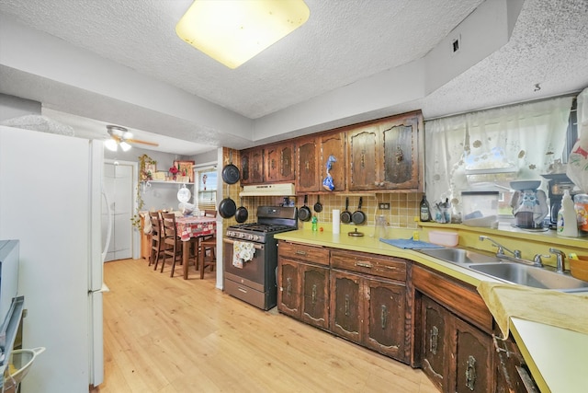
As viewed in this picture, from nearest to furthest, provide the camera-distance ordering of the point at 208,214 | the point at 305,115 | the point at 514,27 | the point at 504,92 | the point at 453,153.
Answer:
the point at 514,27 → the point at 504,92 → the point at 453,153 → the point at 305,115 → the point at 208,214

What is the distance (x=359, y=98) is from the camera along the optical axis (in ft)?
6.53

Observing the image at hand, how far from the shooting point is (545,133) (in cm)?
163

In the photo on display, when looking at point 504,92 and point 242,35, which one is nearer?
point 242,35

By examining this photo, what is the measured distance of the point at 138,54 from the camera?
161 centimetres

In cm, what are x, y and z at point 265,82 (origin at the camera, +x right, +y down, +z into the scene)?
(-26, -105, 200)

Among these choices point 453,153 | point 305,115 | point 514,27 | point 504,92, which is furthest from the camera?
point 305,115

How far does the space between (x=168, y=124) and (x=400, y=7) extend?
219 cm

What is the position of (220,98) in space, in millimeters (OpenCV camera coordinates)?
(-780, -1040, 2307)

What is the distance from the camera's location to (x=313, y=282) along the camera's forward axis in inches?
86.2

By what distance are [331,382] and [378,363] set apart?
45cm

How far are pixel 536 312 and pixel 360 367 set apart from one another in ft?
4.32

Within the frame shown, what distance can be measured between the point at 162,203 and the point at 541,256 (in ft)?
20.2

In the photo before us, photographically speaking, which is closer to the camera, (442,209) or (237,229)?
(442,209)

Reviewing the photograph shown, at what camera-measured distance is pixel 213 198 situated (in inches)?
206

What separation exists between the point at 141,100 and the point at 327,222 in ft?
7.45

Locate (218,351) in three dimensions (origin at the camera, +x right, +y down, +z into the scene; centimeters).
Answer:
(-67, 136, 190)

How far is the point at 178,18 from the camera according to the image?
1.31 meters

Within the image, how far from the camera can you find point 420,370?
5.46 feet

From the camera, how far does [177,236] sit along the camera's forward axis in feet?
12.4

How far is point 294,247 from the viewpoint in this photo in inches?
92.5

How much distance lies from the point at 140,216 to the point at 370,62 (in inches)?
206

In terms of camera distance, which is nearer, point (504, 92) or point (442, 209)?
point (504, 92)
